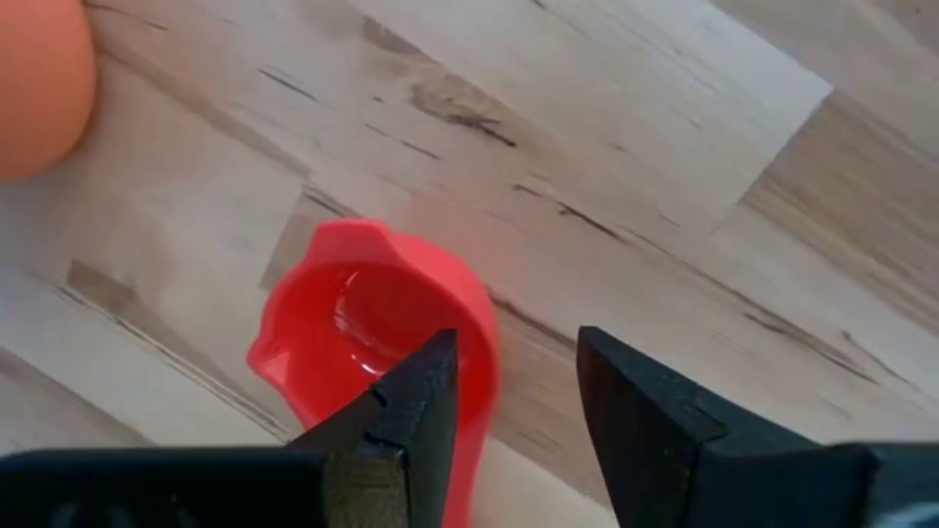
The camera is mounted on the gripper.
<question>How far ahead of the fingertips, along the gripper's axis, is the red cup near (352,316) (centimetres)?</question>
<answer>About 3.0 centimetres, forward only.</answer>
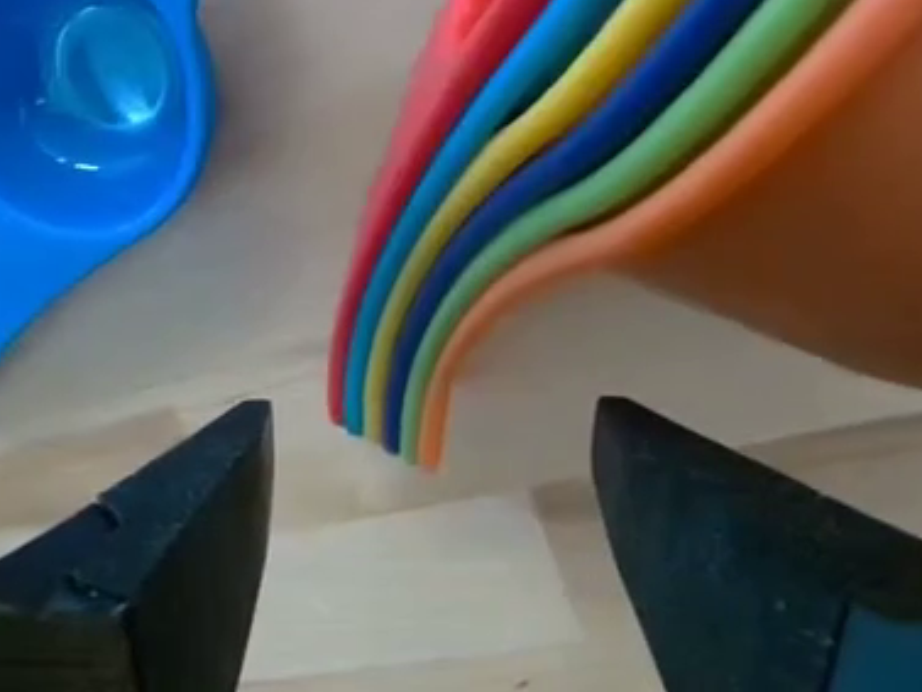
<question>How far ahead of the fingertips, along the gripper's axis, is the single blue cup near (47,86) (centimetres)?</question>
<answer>About 5.1 centimetres, forward only.</answer>
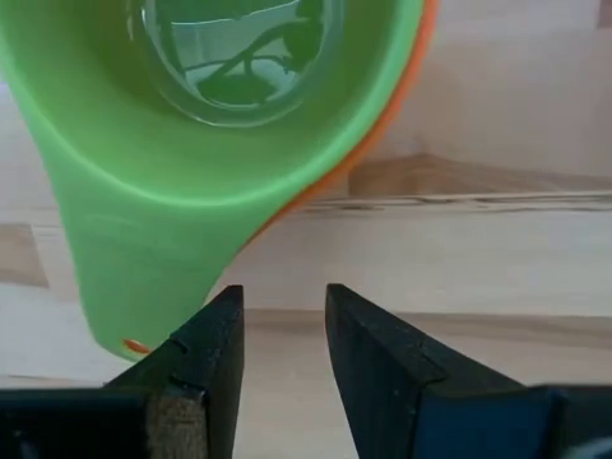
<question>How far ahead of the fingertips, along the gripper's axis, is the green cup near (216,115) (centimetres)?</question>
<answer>About 3.4 centimetres, forward only.</answer>
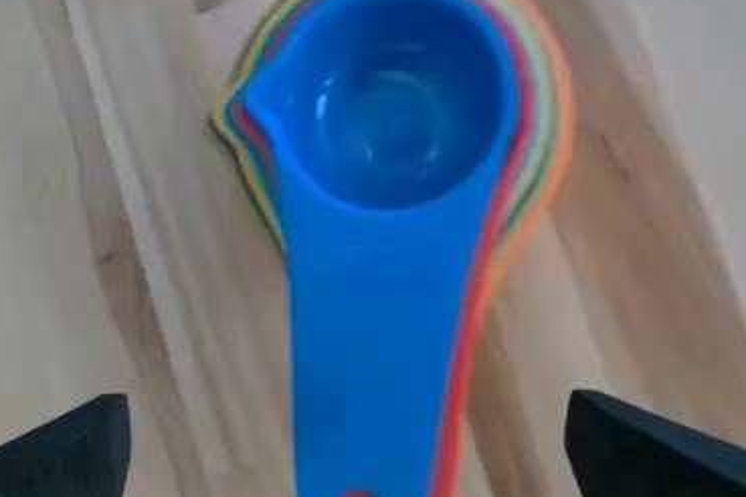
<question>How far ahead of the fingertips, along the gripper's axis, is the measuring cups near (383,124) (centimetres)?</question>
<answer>About 5.9 centimetres, forward only.</answer>
